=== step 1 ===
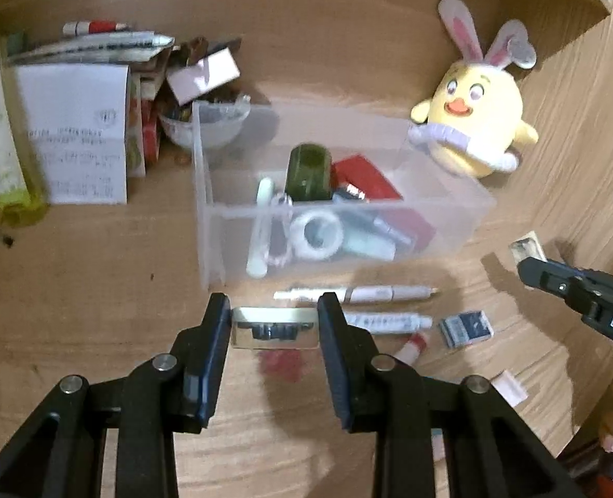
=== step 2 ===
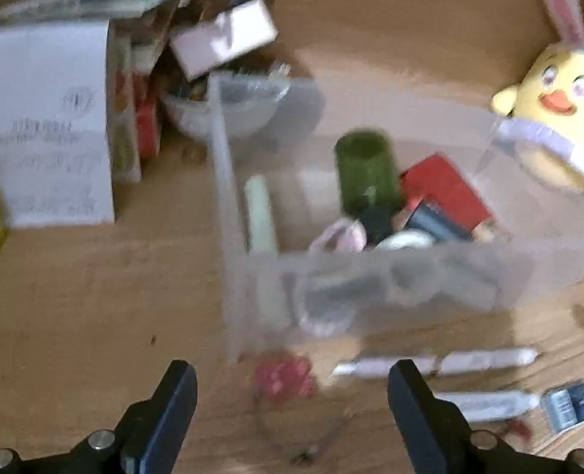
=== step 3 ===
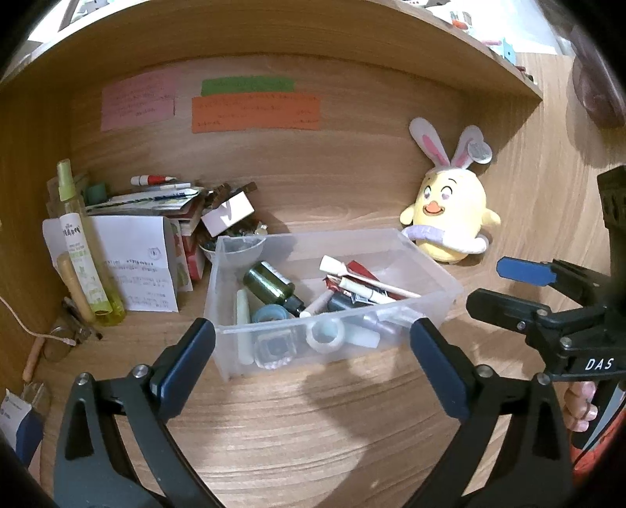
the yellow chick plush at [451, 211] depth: 35.1 centimetres.
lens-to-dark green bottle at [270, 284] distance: 26.8 centimetres.
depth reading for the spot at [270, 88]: 31.0 centimetres.
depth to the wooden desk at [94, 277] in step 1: 20.3 centimetres.
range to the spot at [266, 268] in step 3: 27.8 centimetres.
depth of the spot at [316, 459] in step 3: 13.9 centimetres.
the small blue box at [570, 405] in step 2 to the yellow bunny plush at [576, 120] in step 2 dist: 28.5 centimetres.
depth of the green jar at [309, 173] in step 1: 28.0 centimetres.
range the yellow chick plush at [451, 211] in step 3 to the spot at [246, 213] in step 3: 32.4 centimetres.
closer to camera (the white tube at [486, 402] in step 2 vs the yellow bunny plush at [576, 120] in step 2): The white tube.
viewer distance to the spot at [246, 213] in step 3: 32.8 centimetres.
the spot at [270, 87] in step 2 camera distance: 23.5 centimetres.
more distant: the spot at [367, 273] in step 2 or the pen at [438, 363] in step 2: The pen at [438, 363] in step 2.
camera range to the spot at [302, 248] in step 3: 32.9 centimetres.
